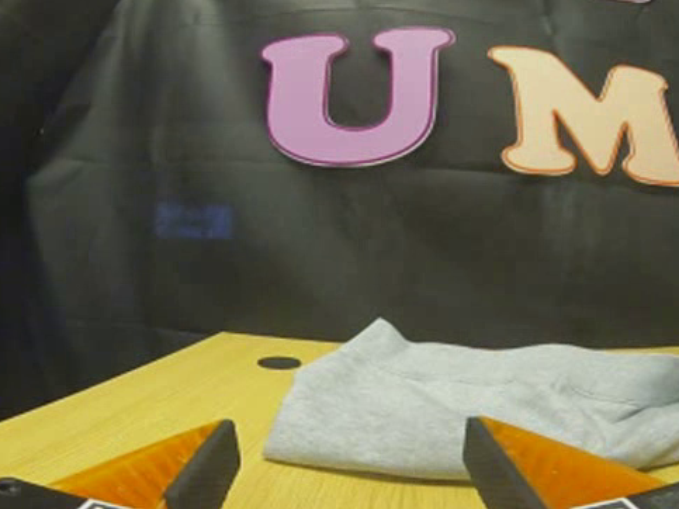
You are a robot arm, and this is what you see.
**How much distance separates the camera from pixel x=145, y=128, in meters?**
0.730 m

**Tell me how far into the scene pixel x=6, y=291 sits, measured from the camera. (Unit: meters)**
0.631 m

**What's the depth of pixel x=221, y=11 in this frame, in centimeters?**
73.7 cm

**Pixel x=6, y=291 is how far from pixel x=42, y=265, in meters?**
0.093 m

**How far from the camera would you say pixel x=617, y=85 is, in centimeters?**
63.6 cm

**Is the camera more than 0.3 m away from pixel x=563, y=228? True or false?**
True

